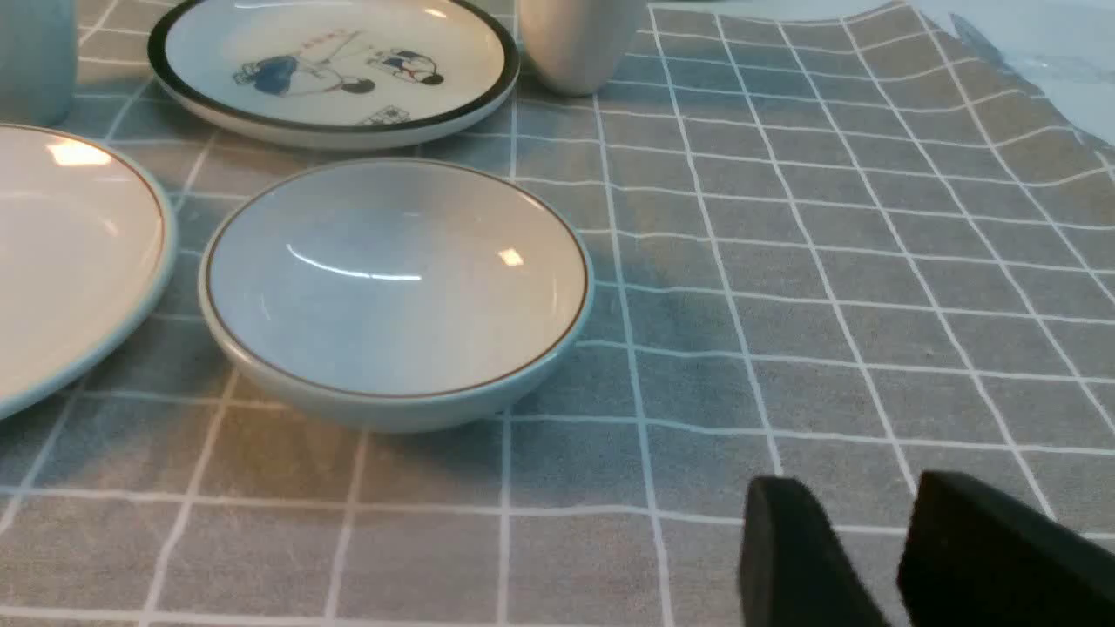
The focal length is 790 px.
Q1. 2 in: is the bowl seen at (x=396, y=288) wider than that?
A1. yes

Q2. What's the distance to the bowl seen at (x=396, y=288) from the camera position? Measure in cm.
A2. 31.5 cm.

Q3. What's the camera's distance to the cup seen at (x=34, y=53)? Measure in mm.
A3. Approximately 360 mm.

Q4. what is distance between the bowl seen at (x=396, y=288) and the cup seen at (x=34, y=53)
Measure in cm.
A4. Roughly 21.2 cm.

